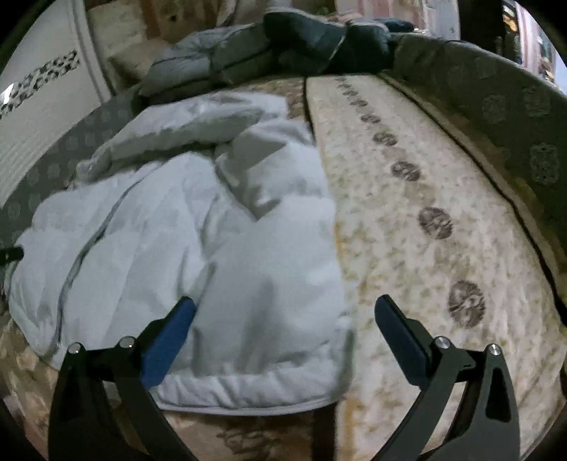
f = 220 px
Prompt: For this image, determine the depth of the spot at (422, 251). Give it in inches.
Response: ~7.4 in

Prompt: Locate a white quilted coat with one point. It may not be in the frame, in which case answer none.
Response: (198, 248)

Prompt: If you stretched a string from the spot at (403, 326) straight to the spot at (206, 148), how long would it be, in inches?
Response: ~12.2 in

